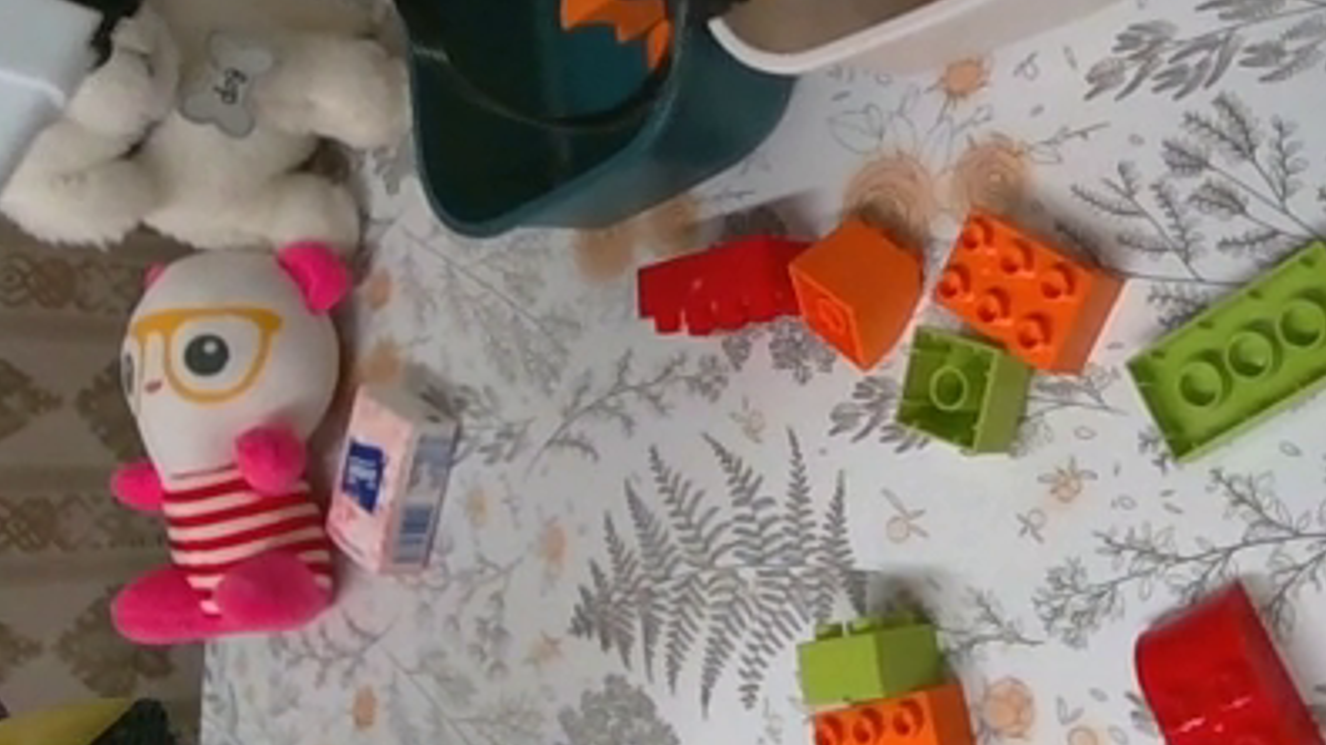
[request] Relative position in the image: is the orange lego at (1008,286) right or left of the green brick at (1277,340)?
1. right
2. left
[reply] 2.
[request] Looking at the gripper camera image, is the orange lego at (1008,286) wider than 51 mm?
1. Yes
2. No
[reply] 2.
